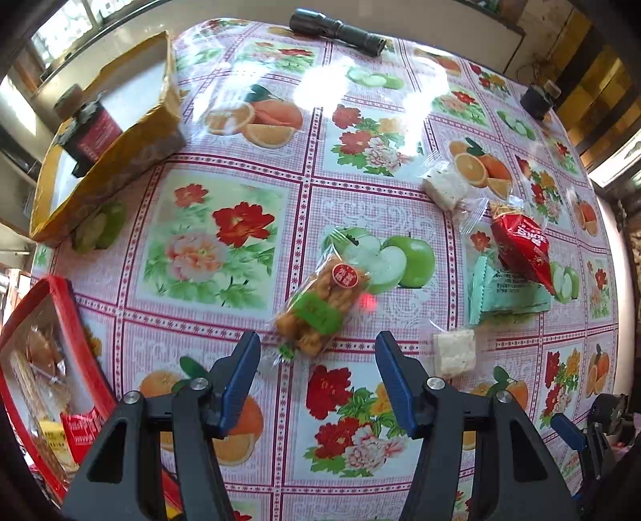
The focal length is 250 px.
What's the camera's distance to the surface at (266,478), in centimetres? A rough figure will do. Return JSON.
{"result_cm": 13}
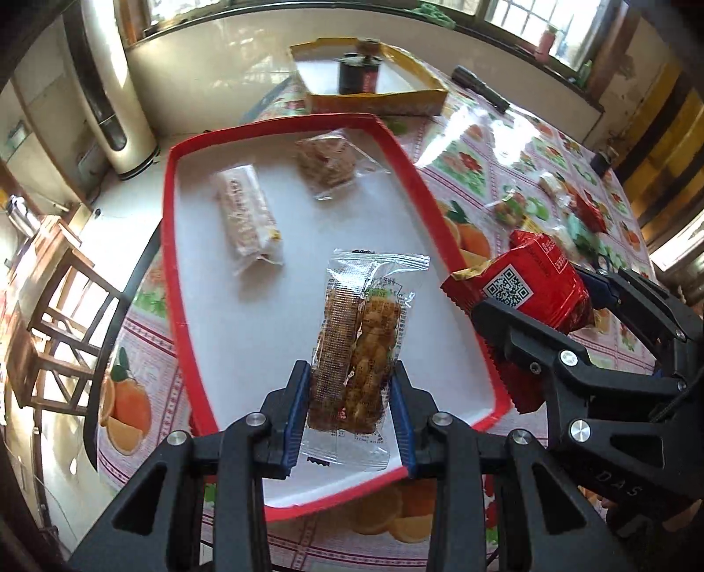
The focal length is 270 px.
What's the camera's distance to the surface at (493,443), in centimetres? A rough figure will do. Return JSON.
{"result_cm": 7}
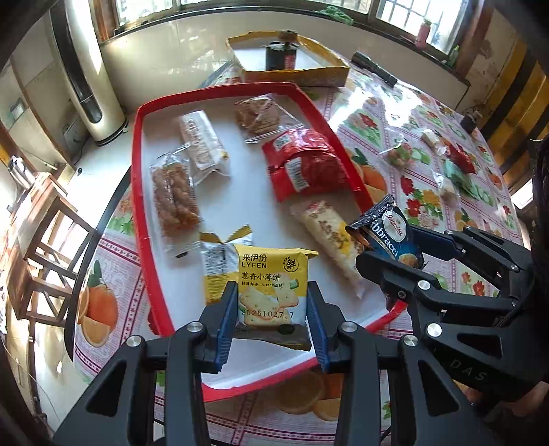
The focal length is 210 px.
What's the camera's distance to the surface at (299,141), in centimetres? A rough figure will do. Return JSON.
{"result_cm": 18}
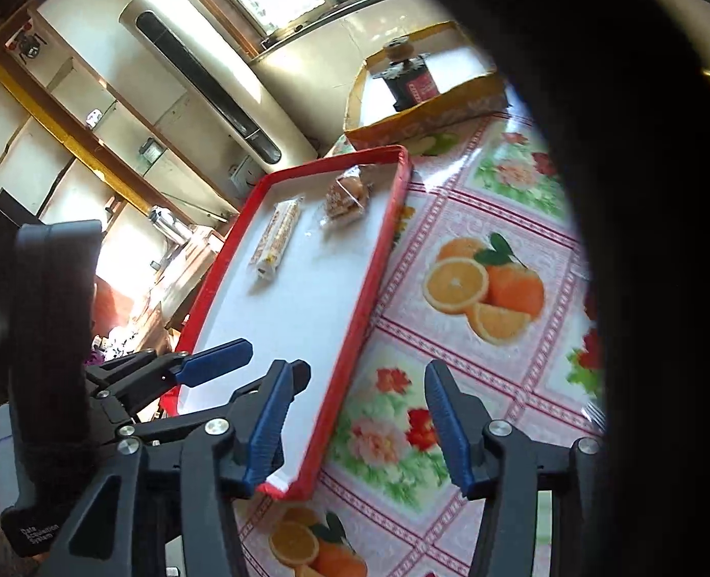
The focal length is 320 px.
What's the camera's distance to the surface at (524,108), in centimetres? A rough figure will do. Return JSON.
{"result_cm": 26}
